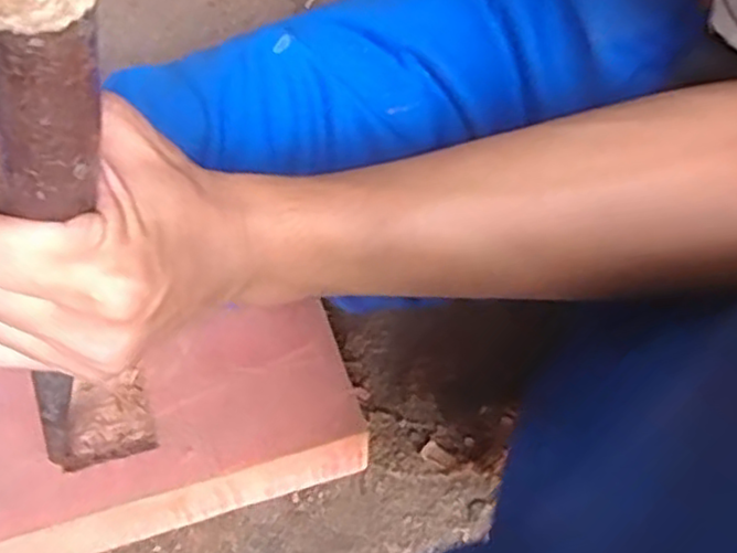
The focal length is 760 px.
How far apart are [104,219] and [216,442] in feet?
0.61

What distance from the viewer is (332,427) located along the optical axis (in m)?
0.38

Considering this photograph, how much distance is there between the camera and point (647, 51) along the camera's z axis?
1.123 ft

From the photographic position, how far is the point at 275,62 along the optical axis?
404 mm

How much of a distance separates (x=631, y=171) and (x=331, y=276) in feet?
0.34

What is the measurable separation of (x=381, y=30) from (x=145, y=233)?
0.23 m

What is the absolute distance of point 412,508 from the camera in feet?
1.33

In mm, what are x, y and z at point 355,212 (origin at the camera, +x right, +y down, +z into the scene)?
(-6, -21, 263)

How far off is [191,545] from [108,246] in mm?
236

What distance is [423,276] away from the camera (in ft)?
0.91

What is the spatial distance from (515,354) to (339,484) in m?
0.13

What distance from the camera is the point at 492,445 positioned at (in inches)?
16.47

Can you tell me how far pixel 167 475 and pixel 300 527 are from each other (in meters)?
0.08

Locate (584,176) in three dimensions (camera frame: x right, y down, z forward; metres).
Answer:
(0.067, -0.032, 0.261)

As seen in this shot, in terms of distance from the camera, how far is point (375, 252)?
0.889 feet

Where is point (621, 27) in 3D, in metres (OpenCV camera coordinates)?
(0.108, -0.109, 0.362)

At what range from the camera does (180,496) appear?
0.36 m

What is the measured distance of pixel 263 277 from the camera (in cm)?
27.7
